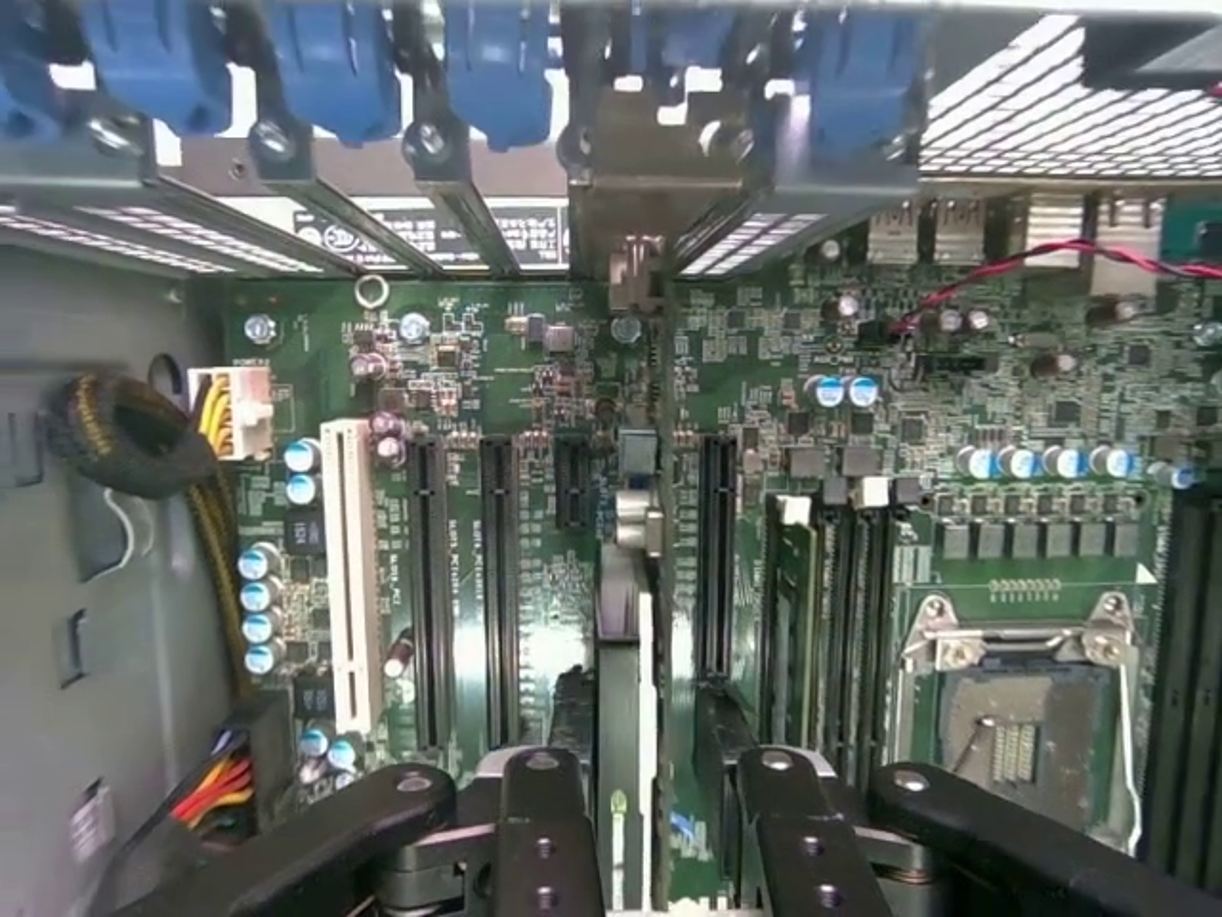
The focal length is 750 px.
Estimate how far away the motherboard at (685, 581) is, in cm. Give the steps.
Physical size ≈ 27.0 cm
Edges: (242, 602), (1165, 559)
Size in pixels = √((1165 - 242)² + (602 - 559)²) = 924 px
Depth = focal length × physical size / size in pixels = 750 × 27.0 / 924 = 21.9 cm
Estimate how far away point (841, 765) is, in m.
0.226
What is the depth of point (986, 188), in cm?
17.7
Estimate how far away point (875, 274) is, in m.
0.208
